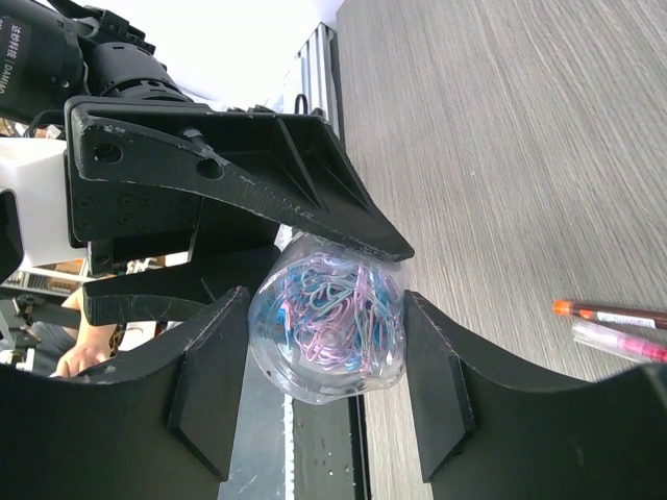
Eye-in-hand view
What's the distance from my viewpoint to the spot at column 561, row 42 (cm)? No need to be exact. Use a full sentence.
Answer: Judging by eye, the spot at column 561, row 42 is 33 centimeters from the camera.
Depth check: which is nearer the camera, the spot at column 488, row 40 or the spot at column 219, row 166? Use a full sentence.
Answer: Comparing the spot at column 488, row 40 and the spot at column 219, row 166, the smaller distance from the camera belongs to the spot at column 219, row 166.
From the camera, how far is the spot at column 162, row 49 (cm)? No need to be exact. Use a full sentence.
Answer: Along the camera's viewing axis, the spot at column 162, row 49 is 77 centimeters out.
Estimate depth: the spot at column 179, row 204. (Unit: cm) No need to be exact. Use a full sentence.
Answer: The scene depth at the spot at column 179, row 204 is 18 centimeters.
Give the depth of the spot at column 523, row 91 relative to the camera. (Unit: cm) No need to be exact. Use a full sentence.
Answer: The spot at column 523, row 91 lies at roughly 35 centimeters from the camera.
